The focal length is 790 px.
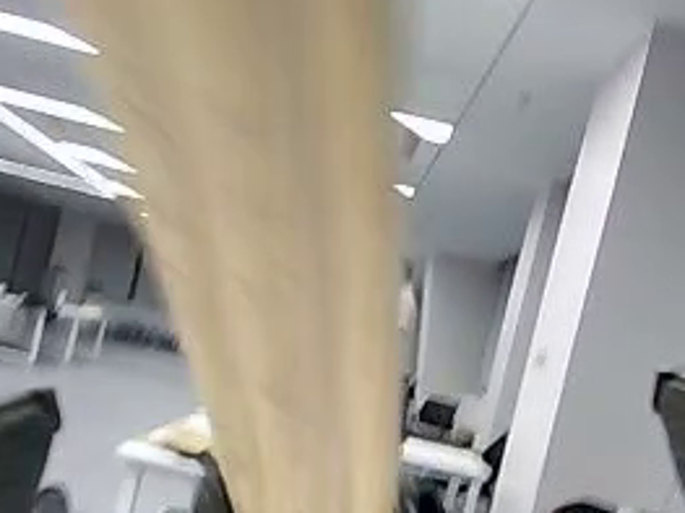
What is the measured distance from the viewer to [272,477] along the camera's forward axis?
0.159 m

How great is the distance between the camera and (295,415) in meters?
0.146

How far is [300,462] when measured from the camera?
15.5 cm

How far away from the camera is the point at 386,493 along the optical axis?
0.168m
